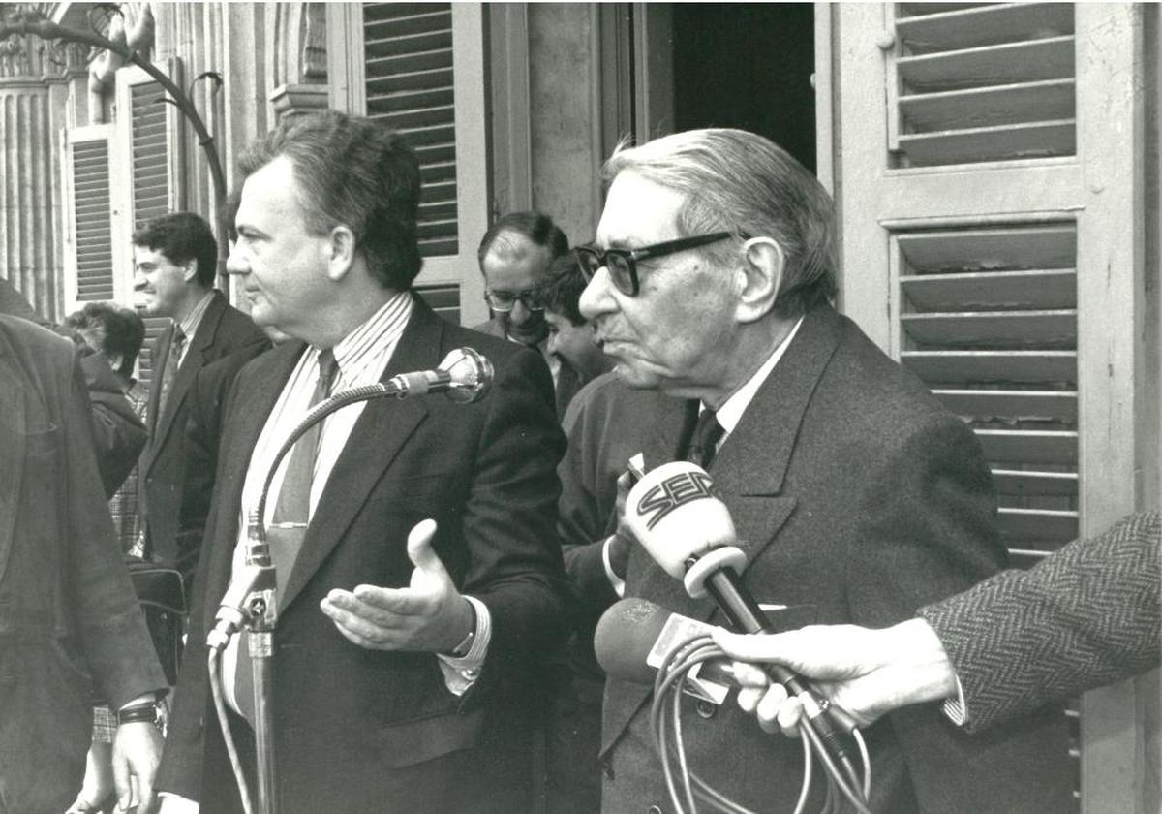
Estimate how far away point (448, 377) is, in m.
2.250
